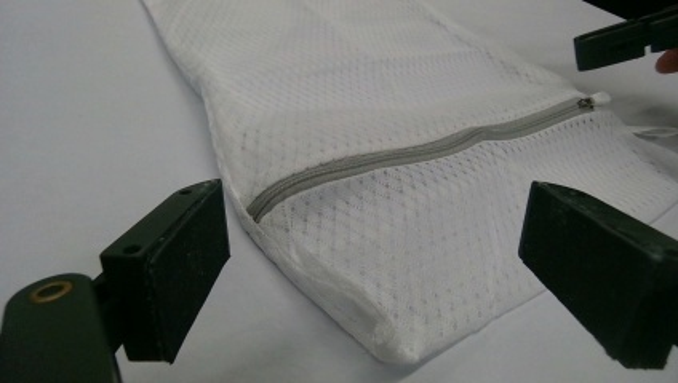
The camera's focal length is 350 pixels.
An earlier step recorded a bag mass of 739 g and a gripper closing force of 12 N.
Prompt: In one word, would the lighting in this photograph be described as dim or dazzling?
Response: Dim

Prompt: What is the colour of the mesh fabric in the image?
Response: The mesh fabric is white.

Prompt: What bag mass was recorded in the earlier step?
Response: The recorded bag mass was 739 g.

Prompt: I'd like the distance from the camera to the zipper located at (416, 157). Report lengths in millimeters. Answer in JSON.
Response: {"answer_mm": 206}

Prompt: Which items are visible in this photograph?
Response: The photograph shows a mesh bag with a zipper, a pale surface beneath it, dark gripper parts, and part of a fingertip at the right edge.

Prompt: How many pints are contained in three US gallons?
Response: Three US gallons contain 24 US pints.

